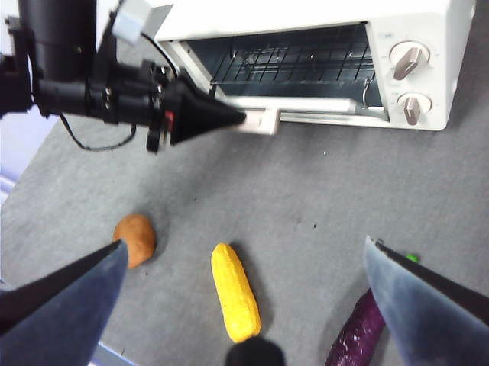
Length of the yellow corn cob near column 237, row 297 (longest side)?
a: 18.3cm
b: 26.4cm
c: 12.7cm
c: 12.7cm
I'm about to grab the yellow corn cob near column 237, row 297. How wide is it?
a: 17.3cm
b: 35.2cm
c: 4.2cm
d: 8.5cm
c: 4.2cm
How far away does the yellow corn cob near column 237, row 297 sit from the point where this was shot?
a: 85.8cm
b: 60.3cm
c: 42.4cm
c: 42.4cm
